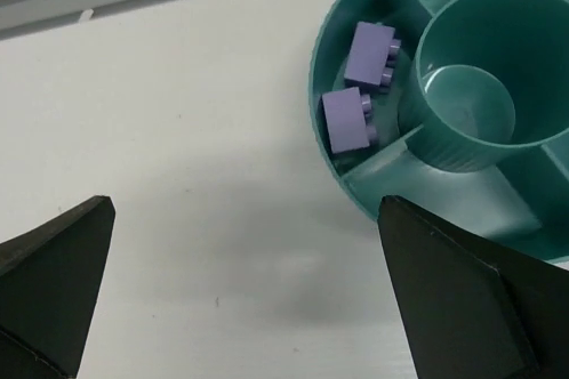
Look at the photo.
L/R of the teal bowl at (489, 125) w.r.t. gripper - right
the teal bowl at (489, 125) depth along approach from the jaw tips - 8.6 cm
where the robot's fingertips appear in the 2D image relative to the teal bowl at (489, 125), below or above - below
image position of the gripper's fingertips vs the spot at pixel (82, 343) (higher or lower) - higher
